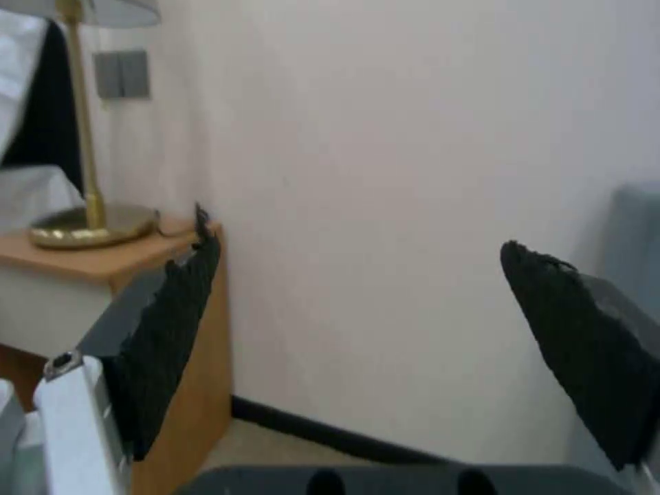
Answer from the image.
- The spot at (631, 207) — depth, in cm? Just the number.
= 53.0
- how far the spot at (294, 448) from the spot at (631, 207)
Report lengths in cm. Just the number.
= 82.4
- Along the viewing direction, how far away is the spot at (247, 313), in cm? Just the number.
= 91.7
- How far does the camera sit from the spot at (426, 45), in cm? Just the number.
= 66.5
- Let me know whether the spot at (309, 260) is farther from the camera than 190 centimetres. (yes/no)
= no
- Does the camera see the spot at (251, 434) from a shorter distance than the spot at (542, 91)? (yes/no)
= no
